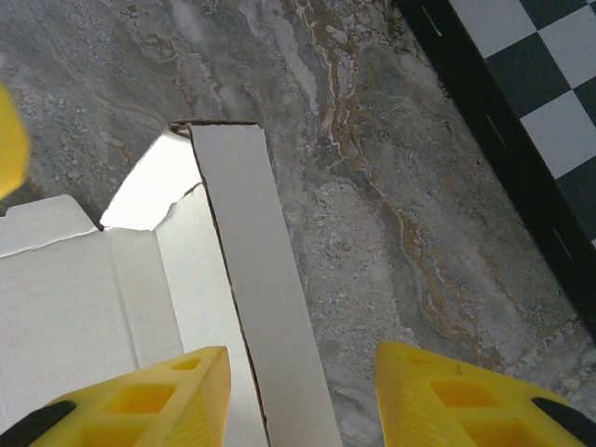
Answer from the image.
> Need to know: does aligning with the checkered board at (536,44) require a leftward move of the jaws? True or false?
False.
> Is the gripper more to the left than the cardboard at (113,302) is? True or false?
False.
> What is the projected distance from the fingertips to the cardboard along the approach direction? Give it in centimeters.
9.9 cm.
> How much farther forward along the tool axis is the checkered board than the fingertips? Give it in centimeters.
16.5 cm.
> Up or down, going by the wrist camera, to point the end effector at the checkered board?
Up.
